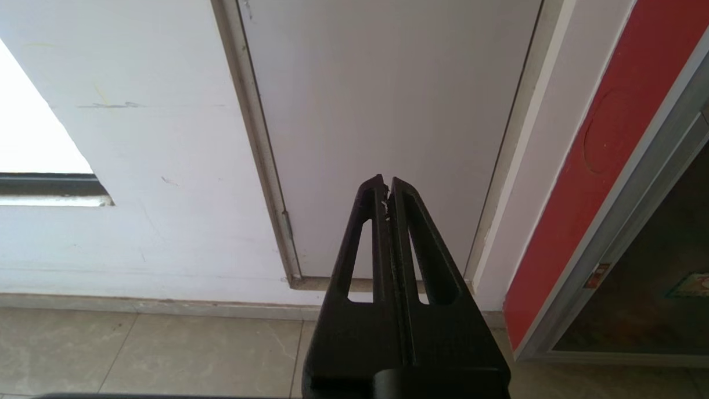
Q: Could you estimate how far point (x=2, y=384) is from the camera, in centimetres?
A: 123.2
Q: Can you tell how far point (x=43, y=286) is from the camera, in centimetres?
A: 136.6
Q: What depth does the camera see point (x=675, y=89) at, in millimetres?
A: 511
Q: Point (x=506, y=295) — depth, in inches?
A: 44.3
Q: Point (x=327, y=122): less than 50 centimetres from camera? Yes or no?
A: No
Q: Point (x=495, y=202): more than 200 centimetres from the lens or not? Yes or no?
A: No
